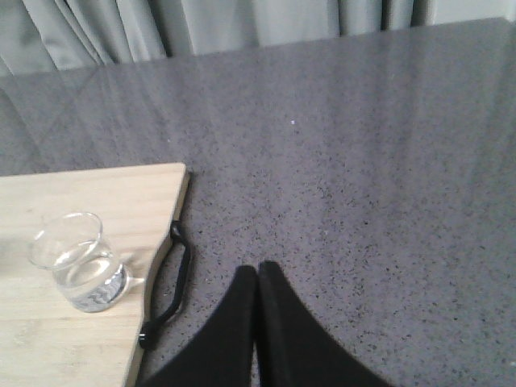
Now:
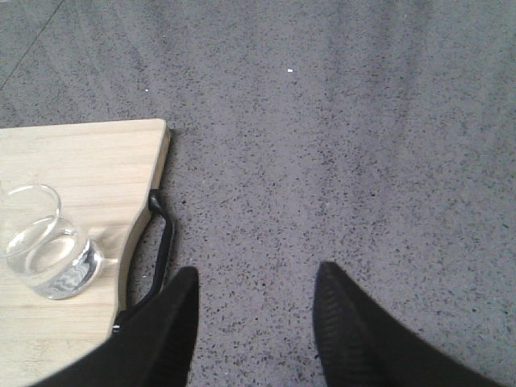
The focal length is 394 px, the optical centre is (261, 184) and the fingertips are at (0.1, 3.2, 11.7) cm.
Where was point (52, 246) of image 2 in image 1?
[89, 266]
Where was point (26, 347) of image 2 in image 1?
[64, 352]
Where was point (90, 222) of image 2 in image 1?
[121, 247]
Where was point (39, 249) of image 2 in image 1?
[79, 268]
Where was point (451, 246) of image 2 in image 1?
[434, 265]
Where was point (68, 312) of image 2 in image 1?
[101, 322]
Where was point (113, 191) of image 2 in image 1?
[140, 222]
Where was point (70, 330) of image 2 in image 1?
[102, 338]
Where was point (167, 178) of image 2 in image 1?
[186, 212]
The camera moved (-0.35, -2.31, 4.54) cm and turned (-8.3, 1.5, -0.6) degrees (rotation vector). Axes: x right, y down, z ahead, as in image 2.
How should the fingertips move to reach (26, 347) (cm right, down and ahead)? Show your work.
In image 1: (64, 352)
Lens distortion: small
With the camera's turn undone = (64, 352) rotated by (8.3, -1.5, 0.6) degrees = (60, 288)
Disparity in y = 288 - 347 = -59 px
Pixels from centre = 288 - 184 = 104 px
Depth = (focal length · move down - pixels from centre · move ahead) / disparity = (394 · (-2.31) - 104 · 4.54) / (-59) = (-910.14 - 472.16) / (-59) = -1382.3 / (-59) = 23.4 cm
Right of the camera ≈ -13.8 cm
Down from the camera ≈ 9.6 cm
Offset = (right, down, depth) - fingertips = (-13.8, 9.6, 23.4) - (0.1, 3.2, 11.7) = (-13.9, 6.4, 11.7) cm
If I closed now, would that point be between the fingertips? no
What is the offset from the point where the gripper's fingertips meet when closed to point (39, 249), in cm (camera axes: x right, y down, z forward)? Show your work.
In image 1: (79, 268)
Lens distortion: small
With the camera's turn undone = (79, 268) rotated by (8.3, -1.5, 0.6) degrees = (69, 208)
Disparity in y = 208 - 249 = -41 px
Pixels from centre = 208 - 184 = 24 px
Depth = (focal length · move down - pixels from centre · move ahead) / disparity = (394 · (-2.31) - 24 · 4.54) / (-41) = (-910.14 - 108.96) / (-41) = -1019.1 / (-41) = 24.9 cm
Right of the camera ≈ -13.9 cm
Down from the camera ≈ 4.0 cm
Offset = (right, down, depth) - fingertips = (-13.9, 4.0, 24.9) - (0.1, 3.2, 11.7) = (-14.0, 0.8, 13.2) cm
If I closed now, would that point be between the fingertips? no
